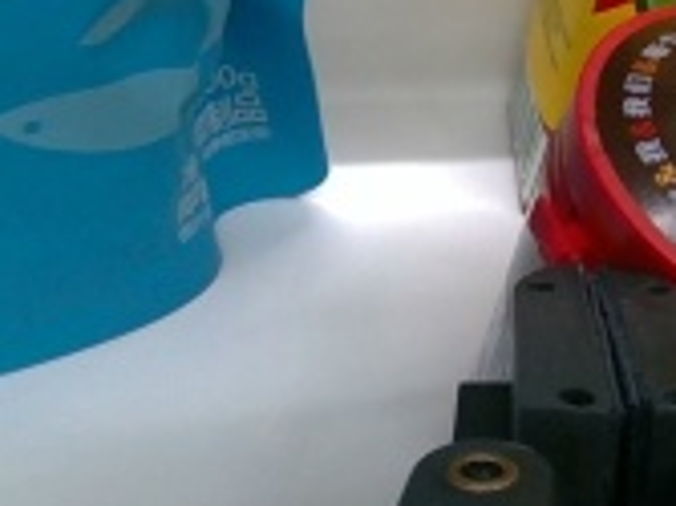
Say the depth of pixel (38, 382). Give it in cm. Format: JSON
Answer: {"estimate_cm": 16.3}
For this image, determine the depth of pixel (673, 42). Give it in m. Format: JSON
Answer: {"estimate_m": 0.105}
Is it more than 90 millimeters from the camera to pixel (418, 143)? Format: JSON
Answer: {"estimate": true}
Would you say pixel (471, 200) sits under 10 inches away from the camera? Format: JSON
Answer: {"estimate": true}
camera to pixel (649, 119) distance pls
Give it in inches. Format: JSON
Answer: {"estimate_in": 3.8}
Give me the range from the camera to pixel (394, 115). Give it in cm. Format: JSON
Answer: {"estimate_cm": 21.4}
